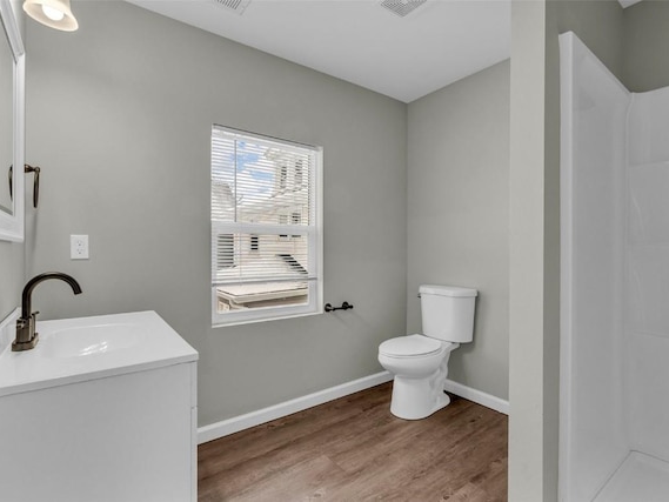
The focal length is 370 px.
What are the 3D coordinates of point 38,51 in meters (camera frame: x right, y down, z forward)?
(-1.33, -0.90, 1.67)

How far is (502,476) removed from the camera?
1.82 metres

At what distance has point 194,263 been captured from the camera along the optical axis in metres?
2.11

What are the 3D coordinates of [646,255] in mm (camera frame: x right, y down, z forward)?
(1579, 24, 1896)

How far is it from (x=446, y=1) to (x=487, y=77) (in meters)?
0.83

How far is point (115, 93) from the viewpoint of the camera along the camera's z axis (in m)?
1.86

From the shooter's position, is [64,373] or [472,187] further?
[472,187]

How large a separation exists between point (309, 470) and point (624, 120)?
2.39 m

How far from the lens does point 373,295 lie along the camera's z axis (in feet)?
9.68

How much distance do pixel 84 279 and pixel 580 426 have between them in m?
2.29

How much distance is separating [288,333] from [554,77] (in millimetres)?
1981

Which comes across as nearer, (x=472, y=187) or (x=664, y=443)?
(x=664, y=443)

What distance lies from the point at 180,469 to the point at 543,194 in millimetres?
1506

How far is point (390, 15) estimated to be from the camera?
2031 mm

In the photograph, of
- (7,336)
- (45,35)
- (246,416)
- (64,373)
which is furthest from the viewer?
(246,416)

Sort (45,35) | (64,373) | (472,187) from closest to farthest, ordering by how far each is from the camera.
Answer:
(64,373), (45,35), (472,187)

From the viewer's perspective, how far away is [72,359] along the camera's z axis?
107cm

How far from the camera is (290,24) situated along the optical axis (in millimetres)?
2104

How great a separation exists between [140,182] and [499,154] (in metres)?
2.23

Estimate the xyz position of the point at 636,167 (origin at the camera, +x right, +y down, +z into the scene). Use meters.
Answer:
(1.54, -0.43, 1.91)

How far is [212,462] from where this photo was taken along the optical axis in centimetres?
193

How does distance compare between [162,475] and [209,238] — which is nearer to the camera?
[162,475]

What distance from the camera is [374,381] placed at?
294cm
